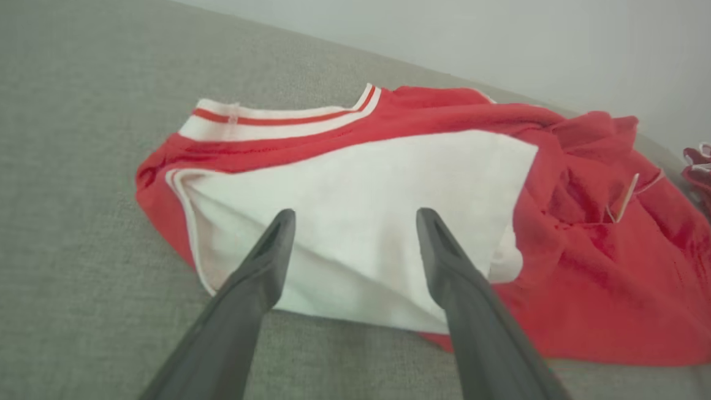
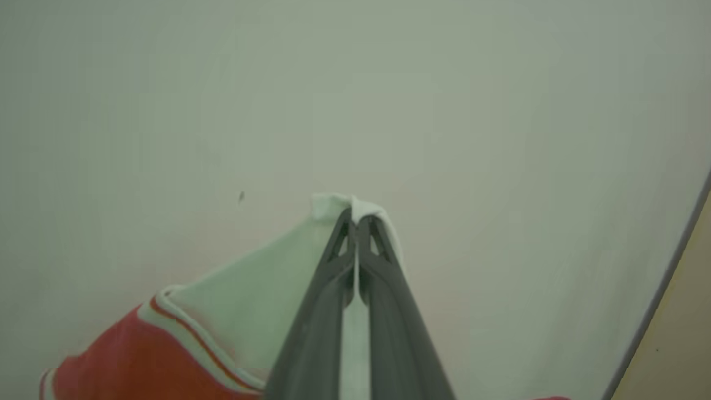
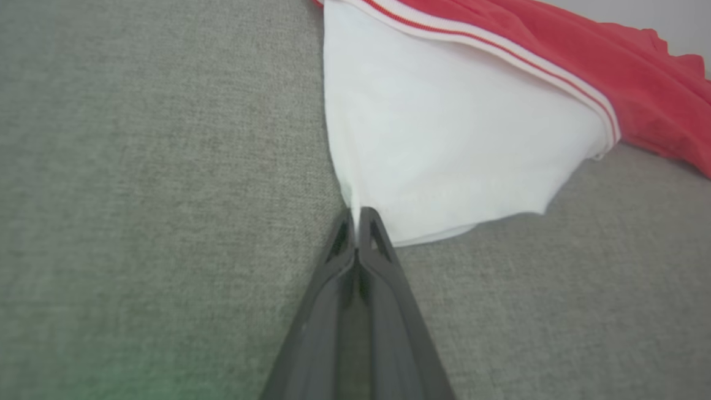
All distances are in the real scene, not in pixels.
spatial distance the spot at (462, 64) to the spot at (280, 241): 14 centimetres.
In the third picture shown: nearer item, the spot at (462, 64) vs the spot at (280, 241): The spot at (280, 241).
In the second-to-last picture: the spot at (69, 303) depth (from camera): 20 centimetres.
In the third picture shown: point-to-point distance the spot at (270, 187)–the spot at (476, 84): 13 centimetres.
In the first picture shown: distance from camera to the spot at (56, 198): 13 centimetres.
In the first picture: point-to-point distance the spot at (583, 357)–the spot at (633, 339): 5 centimetres.
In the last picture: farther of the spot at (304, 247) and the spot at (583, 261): The spot at (583, 261).
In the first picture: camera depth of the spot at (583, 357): 16 centimetres.
